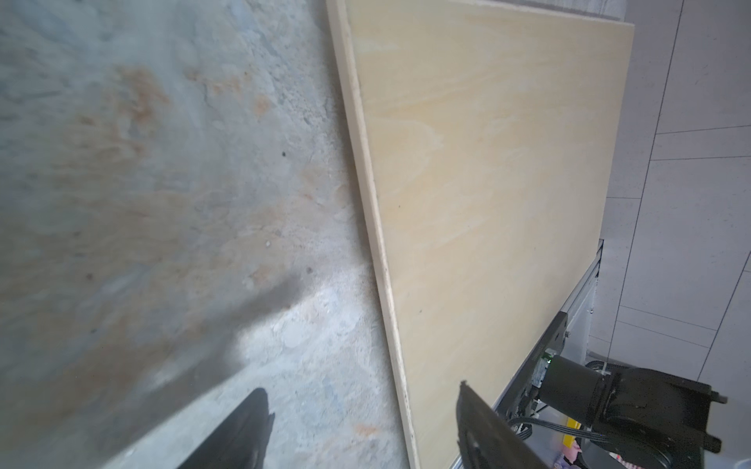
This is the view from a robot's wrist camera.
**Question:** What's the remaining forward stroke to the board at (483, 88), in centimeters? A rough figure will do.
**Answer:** Approx. 11 centimeters.

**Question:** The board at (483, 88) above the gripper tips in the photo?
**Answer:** Yes.

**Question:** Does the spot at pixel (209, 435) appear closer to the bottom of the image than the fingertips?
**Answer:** Yes.

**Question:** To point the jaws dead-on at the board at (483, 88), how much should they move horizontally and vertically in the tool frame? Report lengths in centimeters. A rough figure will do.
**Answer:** Move the gripper 7 centimeters to the right and 10 centimeters up.

